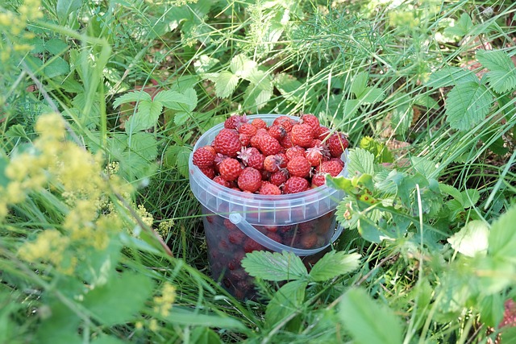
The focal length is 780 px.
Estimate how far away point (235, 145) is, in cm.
66.6
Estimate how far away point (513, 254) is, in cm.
47.3
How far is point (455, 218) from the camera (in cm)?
63.1
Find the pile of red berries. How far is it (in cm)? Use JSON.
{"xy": [272, 155], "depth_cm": 65.9}
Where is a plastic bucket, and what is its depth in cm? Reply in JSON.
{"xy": [261, 221], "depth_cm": 63.5}
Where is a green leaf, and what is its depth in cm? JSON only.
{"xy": [201, 319], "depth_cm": 49.5}
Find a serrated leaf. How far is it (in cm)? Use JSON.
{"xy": [119, 298], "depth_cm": 46.1}
